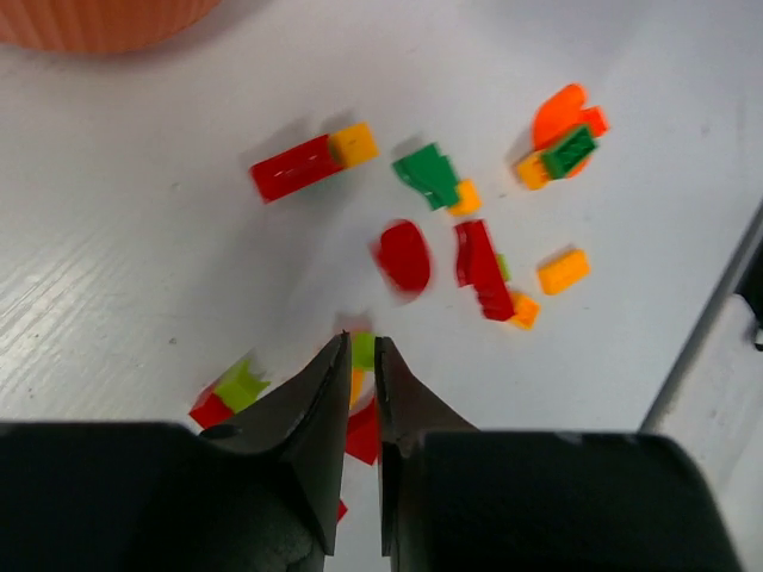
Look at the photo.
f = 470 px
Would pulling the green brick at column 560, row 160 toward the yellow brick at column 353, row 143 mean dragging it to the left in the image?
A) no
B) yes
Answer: B) yes
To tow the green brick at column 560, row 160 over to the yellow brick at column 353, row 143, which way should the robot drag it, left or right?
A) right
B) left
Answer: B) left
